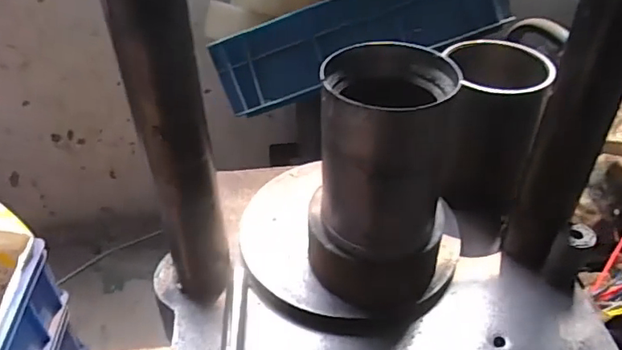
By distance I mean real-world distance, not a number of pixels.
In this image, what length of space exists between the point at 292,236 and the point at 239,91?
0.260m

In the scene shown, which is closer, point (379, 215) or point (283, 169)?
point (379, 215)

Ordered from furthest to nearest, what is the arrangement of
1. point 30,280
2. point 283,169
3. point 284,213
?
point 30,280 > point 283,169 > point 284,213

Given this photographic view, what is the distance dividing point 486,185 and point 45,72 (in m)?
0.871

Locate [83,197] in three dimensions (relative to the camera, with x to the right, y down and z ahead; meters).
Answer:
(-0.540, 0.054, 1.234)

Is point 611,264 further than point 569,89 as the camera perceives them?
Yes

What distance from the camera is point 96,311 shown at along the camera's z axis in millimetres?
1100

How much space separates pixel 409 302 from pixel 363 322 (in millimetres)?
53

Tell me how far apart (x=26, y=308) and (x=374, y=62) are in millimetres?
669

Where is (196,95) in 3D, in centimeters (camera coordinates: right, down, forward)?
(-10.2, -7.1, 46.4)

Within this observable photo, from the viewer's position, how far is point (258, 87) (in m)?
0.774

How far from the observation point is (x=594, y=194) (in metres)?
0.751

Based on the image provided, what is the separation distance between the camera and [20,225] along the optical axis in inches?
32.78

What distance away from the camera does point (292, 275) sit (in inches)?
23.02

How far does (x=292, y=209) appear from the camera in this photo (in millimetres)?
663

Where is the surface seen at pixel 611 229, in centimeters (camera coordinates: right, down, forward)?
(43.1, 7.8, 74.6)

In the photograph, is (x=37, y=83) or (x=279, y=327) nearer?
(x=279, y=327)

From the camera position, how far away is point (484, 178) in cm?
70.1

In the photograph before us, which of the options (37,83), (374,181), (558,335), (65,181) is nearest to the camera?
(374,181)

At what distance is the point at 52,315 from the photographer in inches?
35.23

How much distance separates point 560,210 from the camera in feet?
1.835

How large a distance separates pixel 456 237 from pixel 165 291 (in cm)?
35.1

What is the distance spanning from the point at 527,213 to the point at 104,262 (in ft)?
3.050
